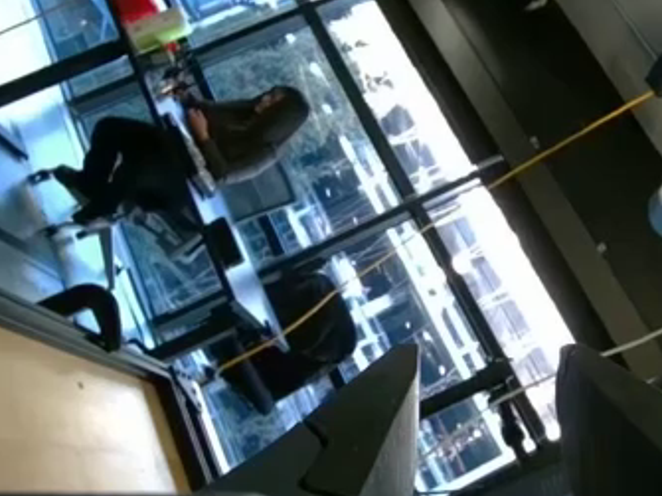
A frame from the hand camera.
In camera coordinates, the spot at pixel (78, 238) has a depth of three hundred fifty-four centimetres.
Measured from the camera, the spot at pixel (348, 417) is eight centimetres away.
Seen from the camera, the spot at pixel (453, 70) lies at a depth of three hundred seventy-four centimetres.
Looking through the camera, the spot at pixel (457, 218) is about three hundred sixty centimetres away.
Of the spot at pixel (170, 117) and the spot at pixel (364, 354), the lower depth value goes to the spot at pixel (170, 117).
